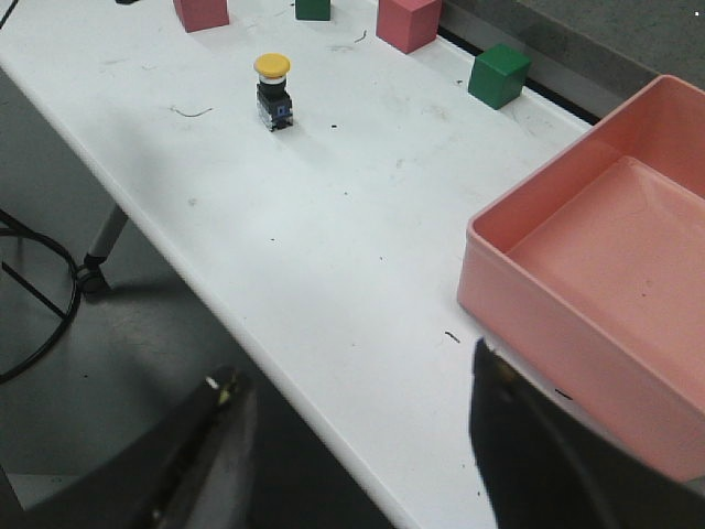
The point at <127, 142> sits 60 cm from the camera.
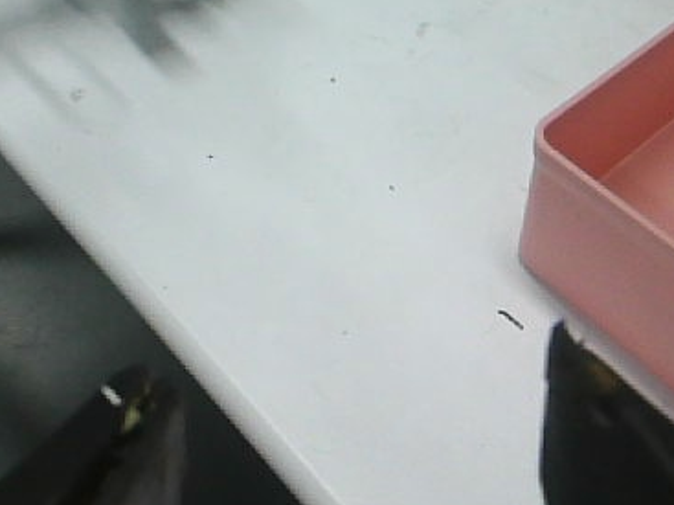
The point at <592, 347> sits 47 cm from the camera.
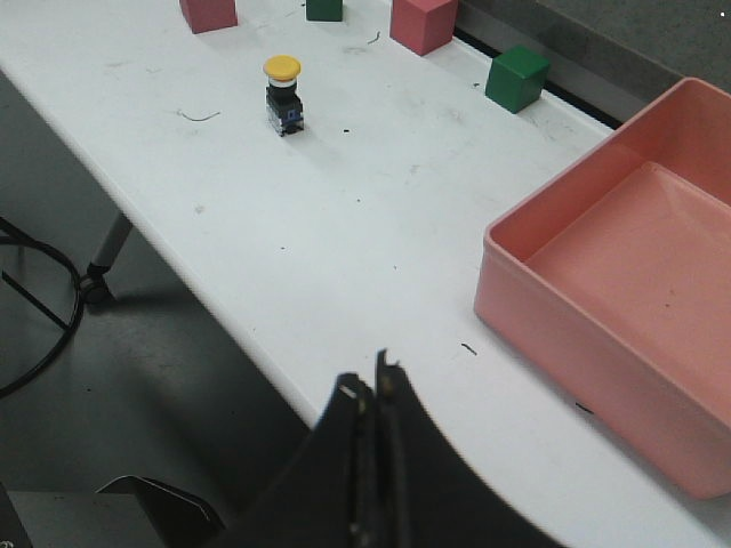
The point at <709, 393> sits 45 cm from the camera.
